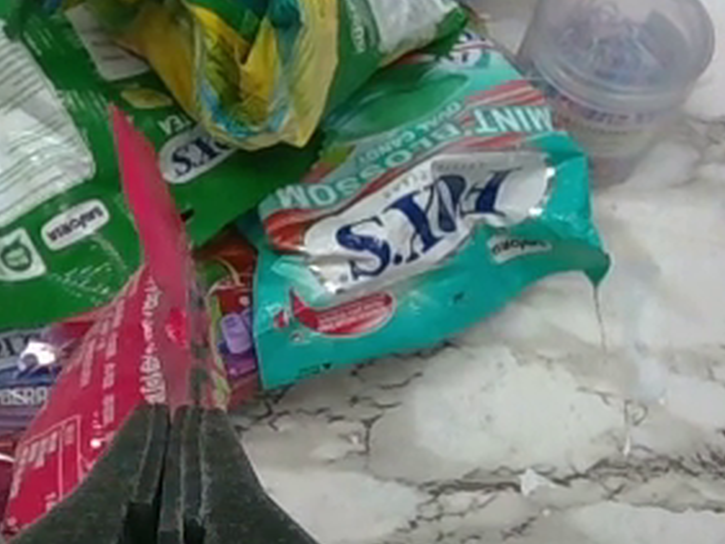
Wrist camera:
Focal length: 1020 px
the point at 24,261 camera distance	28.6 cm
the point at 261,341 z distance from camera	29.7 cm
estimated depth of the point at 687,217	38.2 cm
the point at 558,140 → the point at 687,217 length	7.8 cm
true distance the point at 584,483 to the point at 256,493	23.8 cm
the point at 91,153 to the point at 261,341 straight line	7.5 cm
